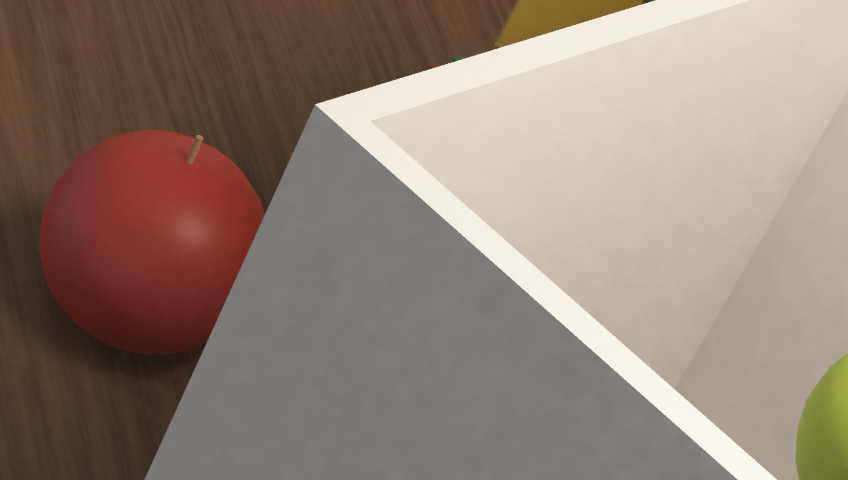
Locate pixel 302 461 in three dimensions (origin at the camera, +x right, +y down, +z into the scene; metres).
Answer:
(-0.031, 0.056, 0.745)

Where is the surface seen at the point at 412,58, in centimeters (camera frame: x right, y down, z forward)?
(-0.5, -7.4, 119.5)

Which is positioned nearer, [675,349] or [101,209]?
[101,209]

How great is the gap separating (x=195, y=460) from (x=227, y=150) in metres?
0.335

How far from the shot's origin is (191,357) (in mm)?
988

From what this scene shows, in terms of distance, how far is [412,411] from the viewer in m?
0.717

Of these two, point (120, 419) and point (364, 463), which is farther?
point (120, 419)

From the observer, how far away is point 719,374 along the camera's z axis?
1.019 metres

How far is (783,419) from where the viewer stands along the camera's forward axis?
100.6 cm

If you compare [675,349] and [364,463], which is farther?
[675,349]

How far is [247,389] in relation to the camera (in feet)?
2.465

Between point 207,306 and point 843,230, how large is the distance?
0.212 meters

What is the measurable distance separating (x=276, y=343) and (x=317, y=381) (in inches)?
0.60

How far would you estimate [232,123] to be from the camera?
3.633 feet

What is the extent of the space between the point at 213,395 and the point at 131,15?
404mm

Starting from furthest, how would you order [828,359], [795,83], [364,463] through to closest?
[828,359] > [795,83] > [364,463]

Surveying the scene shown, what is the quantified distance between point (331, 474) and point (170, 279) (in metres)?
0.209

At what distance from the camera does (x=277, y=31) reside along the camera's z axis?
1.171 meters

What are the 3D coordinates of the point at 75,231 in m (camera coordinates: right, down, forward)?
(-0.111, -0.003, 0.941)

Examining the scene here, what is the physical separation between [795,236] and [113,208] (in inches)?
9.01

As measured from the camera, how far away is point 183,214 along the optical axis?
0.937m

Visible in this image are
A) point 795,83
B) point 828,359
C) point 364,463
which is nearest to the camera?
point 364,463

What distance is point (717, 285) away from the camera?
0.993 metres
